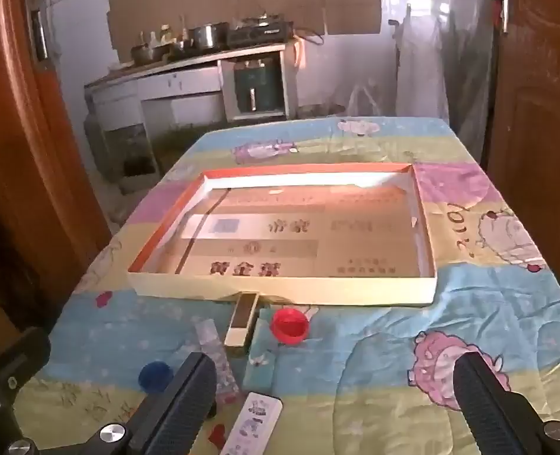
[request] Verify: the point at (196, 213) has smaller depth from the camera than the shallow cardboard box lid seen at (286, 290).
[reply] no
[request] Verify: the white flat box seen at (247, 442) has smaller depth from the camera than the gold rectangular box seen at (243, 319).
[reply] yes
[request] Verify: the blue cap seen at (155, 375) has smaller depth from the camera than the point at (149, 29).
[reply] yes
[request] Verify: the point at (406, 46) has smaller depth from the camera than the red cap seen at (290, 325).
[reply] no
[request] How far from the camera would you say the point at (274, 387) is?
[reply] The depth is 25.3cm.
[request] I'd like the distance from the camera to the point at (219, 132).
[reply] About 80.9cm from the camera.
